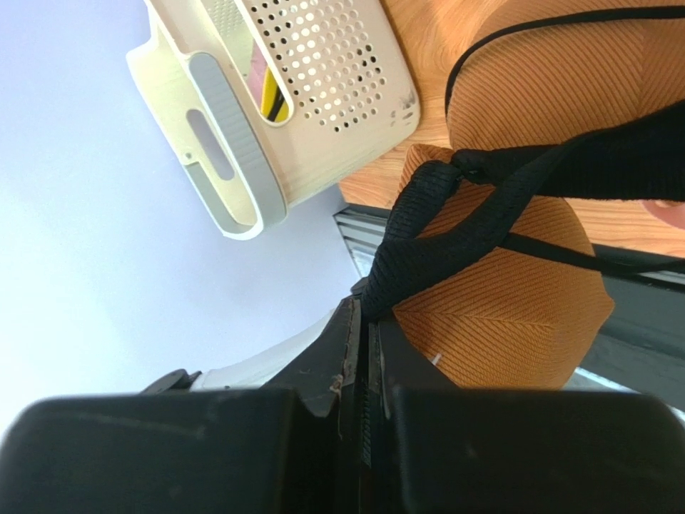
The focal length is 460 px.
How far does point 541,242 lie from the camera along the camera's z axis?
0.436ft

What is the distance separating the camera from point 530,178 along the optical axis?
118 millimetres

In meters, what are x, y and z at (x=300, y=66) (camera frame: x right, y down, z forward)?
(-0.035, -0.158, 0.384)

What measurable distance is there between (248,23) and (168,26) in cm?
5.9

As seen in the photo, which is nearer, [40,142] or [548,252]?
[548,252]

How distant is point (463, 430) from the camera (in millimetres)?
32

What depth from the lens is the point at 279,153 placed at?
382 mm

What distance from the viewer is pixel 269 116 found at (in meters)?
0.382

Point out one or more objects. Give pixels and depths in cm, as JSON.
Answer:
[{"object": "bra", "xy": [521, 311], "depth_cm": 13.5}]

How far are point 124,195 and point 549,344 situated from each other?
67.7 centimetres

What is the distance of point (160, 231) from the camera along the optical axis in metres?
0.717

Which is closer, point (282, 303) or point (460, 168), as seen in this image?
point (460, 168)

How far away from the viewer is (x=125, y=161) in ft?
2.224

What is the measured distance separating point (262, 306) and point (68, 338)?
29.0cm

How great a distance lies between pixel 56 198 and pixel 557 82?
2.246 ft

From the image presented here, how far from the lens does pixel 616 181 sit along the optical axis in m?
0.126

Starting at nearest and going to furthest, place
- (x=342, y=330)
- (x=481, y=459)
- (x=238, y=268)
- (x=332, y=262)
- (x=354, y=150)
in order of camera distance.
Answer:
1. (x=481, y=459)
2. (x=342, y=330)
3. (x=354, y=150)
4. (x=238, y=268)
5. (x=332, y=262)

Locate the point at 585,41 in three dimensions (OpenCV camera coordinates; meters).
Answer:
(0.078, -0.069, 0.142)
